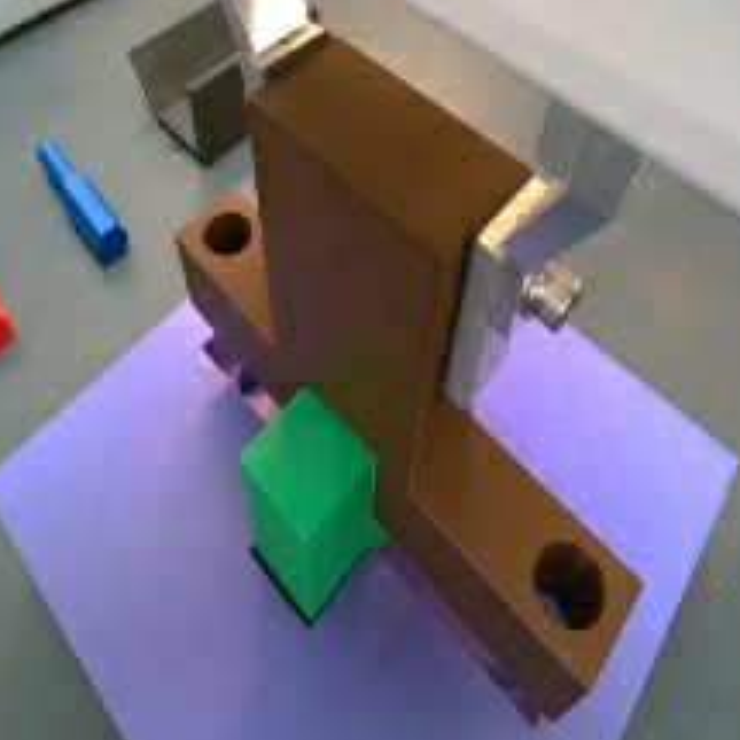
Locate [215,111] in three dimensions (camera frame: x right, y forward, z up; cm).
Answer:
(-11.0, 37.9, 13.8)

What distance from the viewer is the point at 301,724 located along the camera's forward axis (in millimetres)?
181

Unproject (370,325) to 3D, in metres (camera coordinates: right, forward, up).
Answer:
(0.000, 0.141, 0.009)

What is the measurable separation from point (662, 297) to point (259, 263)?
27.4cm

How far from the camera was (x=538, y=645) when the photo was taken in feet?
0.502

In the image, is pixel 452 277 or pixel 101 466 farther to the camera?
pixel 101 466

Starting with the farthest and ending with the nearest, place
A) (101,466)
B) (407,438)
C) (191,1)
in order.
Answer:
(191,1) > (101,466) > (407,438)

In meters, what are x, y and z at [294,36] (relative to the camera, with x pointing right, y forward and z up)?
(-0.020, 0.144, 0.067)

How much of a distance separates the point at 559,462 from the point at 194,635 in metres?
0.157

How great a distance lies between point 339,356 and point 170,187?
278 mm

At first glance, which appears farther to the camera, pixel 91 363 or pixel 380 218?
pixel 91 363

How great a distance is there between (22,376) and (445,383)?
0.900ft

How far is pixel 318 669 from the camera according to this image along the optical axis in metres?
0.189

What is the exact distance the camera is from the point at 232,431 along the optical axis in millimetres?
232

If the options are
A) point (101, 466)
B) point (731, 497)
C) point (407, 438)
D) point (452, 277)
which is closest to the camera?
point (452, 277)

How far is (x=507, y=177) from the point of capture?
124mm

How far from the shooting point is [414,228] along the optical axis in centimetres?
11.4

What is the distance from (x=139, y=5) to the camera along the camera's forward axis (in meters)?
0.501

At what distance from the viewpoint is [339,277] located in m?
0.141

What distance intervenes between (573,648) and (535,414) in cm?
10.6

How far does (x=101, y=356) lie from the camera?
31.3 cm
